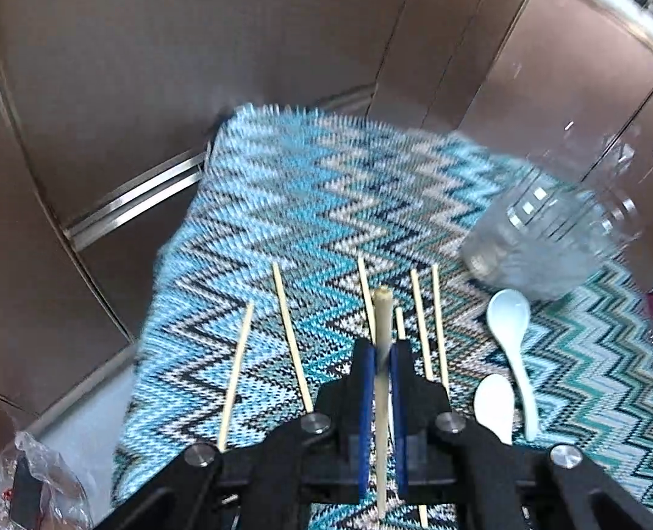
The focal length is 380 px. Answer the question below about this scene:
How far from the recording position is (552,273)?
0.318 metres

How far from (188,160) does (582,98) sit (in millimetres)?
1021

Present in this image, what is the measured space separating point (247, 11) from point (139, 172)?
0.219m

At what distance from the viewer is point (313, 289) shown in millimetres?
330

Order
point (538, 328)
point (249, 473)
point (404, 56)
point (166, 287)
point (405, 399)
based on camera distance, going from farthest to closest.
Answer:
point (404, 56)
point (538, 328)
point (166, 287)
point (405, 399)
point (249, 473)

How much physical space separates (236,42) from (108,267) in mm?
326

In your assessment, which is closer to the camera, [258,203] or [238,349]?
[238,349]

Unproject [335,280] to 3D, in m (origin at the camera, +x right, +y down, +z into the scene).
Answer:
(0.008, 0.014, 0.338)

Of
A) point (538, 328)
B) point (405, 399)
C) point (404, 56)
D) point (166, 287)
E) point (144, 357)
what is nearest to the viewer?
point (405, 399)

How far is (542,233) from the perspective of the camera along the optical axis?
28.4cm

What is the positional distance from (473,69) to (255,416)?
39.95 inches

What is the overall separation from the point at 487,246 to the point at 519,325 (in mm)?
86

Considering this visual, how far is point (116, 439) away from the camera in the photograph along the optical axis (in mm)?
604

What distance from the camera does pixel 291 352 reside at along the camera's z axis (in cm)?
29.4

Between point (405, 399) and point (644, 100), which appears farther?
point (644, 100)

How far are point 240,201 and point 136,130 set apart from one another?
0.481 ft

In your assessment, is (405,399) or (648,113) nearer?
(405,399)

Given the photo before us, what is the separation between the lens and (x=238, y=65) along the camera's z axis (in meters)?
0.387

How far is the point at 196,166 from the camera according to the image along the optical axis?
1.501 ft

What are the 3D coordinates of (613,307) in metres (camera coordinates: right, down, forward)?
(0.368, 0.061, 0.379)

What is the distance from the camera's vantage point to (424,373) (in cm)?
30.3

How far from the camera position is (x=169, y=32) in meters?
0.286

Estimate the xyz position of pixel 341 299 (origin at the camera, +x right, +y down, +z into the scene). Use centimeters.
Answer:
(1.3, 3.0, 32.9)
